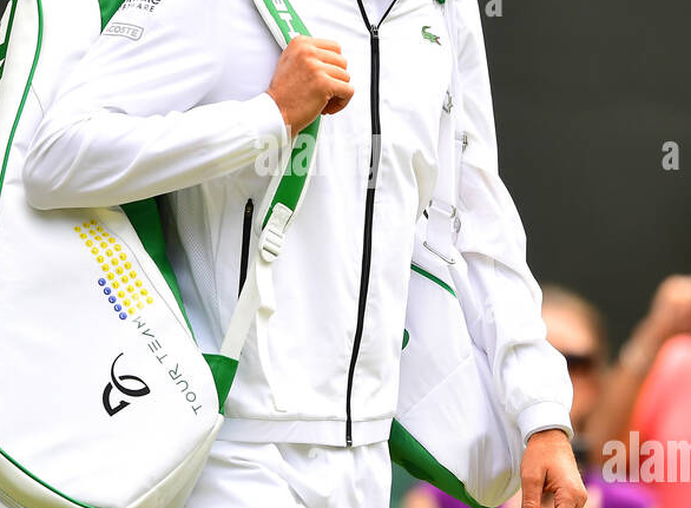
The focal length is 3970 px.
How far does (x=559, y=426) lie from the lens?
216 inches

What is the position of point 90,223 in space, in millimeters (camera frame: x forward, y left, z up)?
(5049, 325, 39)

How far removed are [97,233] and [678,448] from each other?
251 inches

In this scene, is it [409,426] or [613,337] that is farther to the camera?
[613,337]

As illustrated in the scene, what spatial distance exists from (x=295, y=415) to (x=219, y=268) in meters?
0.23

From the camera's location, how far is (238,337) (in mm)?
5075

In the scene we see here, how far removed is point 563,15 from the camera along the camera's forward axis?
12591 mm

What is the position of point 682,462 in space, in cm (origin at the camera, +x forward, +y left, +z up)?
(1124, -95, -59)

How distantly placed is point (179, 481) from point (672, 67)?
7.89 m

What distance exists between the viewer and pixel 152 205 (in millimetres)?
5256

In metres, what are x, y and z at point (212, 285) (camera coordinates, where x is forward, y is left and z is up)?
(5.23, 0.18, -0.04)

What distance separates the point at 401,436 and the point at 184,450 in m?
0.80

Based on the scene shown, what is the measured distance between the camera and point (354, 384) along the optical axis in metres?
5.28

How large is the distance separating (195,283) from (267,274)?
0.69 ft

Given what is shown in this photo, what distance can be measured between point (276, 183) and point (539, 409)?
61 centimetres

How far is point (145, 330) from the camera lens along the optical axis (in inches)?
196

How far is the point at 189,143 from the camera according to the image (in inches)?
191

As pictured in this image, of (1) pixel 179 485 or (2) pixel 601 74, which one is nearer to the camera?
(1) pixel 179 485

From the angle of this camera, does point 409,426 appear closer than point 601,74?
Yes

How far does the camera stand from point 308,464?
5.19 metres

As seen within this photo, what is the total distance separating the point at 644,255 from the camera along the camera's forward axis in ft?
41.2
